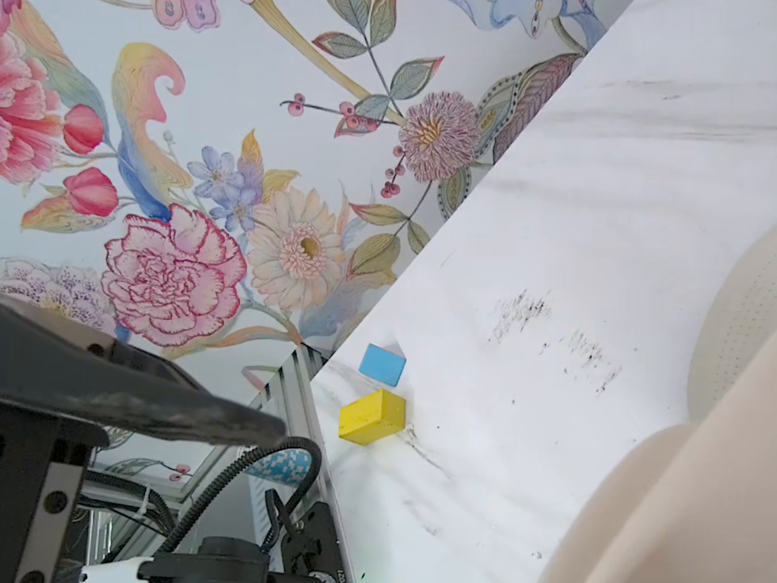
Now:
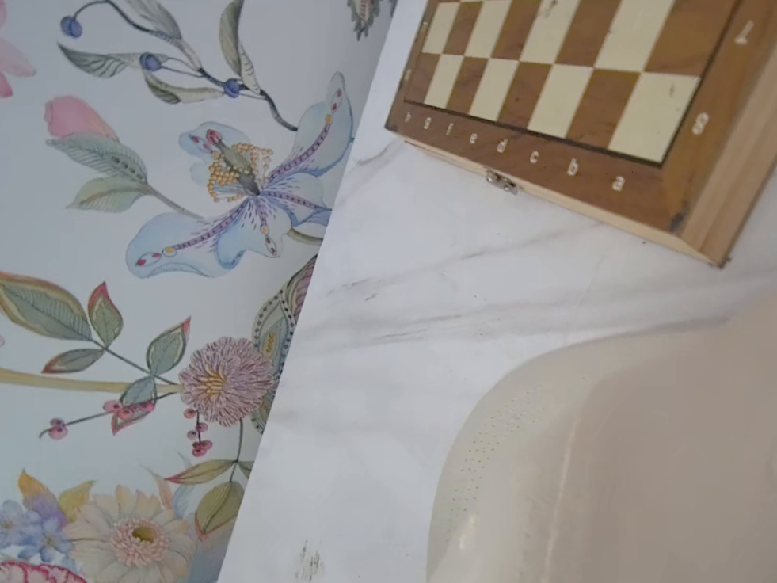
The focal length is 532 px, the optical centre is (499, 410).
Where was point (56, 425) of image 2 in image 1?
[297, 101]
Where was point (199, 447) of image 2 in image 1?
[389, 188]
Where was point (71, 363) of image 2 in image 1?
[337, 46]
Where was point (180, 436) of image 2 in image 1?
[381, 169]
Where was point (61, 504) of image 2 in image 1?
[264, 180]
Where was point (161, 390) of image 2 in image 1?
[389, 116]
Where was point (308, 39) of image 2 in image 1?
out of view
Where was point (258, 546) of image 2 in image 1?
[443, 289]
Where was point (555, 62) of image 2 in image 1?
out of view
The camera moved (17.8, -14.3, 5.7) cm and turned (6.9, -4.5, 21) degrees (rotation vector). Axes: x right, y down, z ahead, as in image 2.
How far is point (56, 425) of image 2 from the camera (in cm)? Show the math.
In image 1: (297, 101)
Lens distortion: small, but non-square pixels can throw off triangulation
Estimated depth ~ 47.6 cm
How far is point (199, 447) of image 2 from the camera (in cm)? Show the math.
In image 1: (389, 188)
Lens distortion: small, but non-square pixels can throw off triangulation
Estimated depth ~ 55.3 cm
